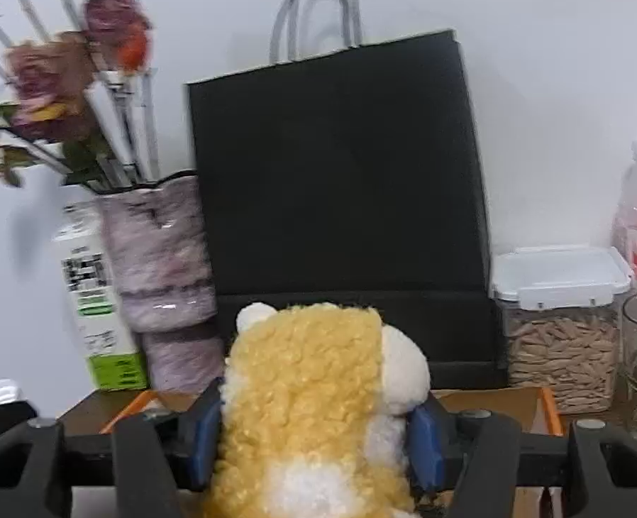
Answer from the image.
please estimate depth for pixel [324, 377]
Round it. 5 in
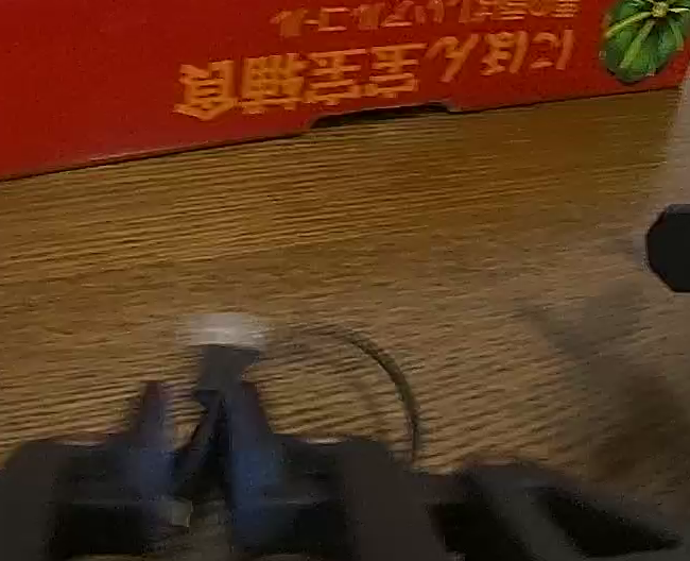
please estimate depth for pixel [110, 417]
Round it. 7 in
